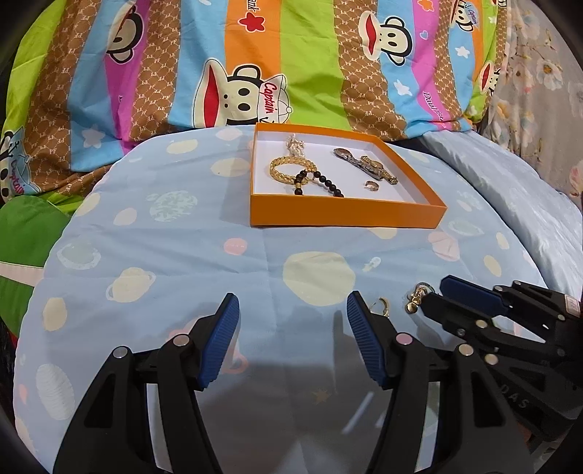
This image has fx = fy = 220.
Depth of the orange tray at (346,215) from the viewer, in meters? 0.193 m
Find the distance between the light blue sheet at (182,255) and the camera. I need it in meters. 0.163 m
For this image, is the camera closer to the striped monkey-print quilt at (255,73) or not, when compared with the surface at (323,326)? No
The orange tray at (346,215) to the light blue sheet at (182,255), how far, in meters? 0.142 m
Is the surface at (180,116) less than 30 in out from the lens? Yes
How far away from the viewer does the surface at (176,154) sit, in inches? 11.0 in
